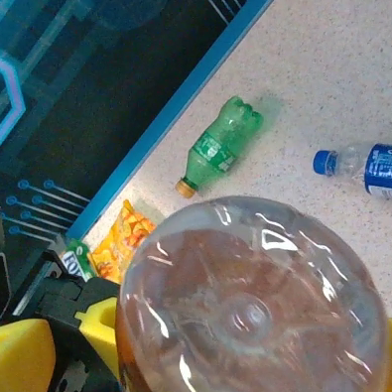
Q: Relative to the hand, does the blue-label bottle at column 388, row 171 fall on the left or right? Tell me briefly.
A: Right.
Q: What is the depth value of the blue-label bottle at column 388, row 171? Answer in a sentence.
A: That's 394 mm.
